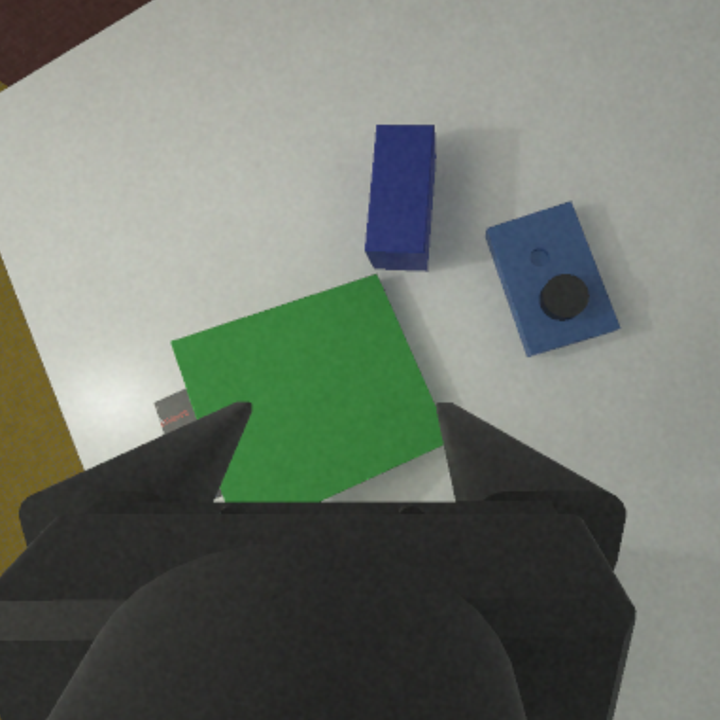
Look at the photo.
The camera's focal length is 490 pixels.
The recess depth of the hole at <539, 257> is 5 millimeters.
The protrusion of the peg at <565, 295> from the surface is 12 millimeters.
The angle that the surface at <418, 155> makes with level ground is 0°.
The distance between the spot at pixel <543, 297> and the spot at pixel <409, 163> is 118 millimeters.
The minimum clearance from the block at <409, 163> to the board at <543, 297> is 37 millimeters.
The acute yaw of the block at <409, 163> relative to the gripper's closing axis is 85°.
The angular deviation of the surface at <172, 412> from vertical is 90°.
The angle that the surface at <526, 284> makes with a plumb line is 90°.
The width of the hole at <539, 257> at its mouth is 12 millimeters.
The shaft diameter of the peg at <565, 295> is 27 millimeters.
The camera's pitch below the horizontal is 78°.
